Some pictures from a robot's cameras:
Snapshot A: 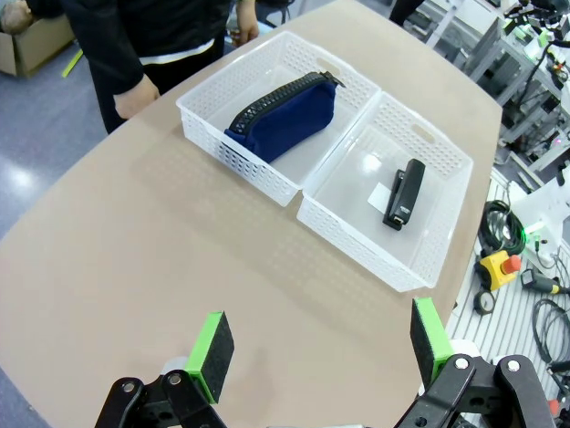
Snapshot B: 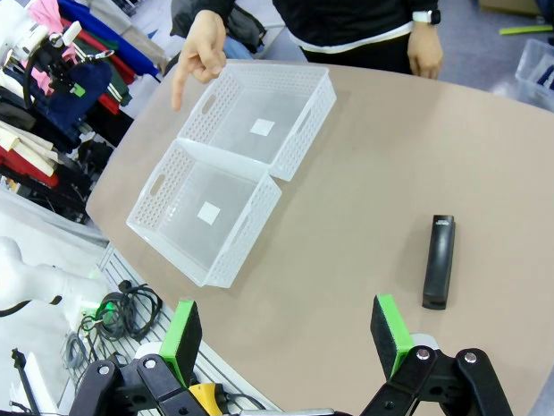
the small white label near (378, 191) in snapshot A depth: 54 centimetres.
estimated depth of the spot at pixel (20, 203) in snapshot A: 122 centimetres.
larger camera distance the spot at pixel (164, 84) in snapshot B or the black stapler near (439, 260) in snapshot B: The spot at pixel (164, 84) in snapshot B.
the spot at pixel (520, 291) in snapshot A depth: 70 centimetres.
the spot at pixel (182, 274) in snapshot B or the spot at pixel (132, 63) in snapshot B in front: The spot at pixel (182, 274) in snapshot B.
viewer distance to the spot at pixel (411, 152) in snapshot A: 59 centimetres.
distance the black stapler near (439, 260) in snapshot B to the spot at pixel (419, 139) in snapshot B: 21 centimetres.
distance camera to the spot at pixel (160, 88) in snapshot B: 99 centimetres.
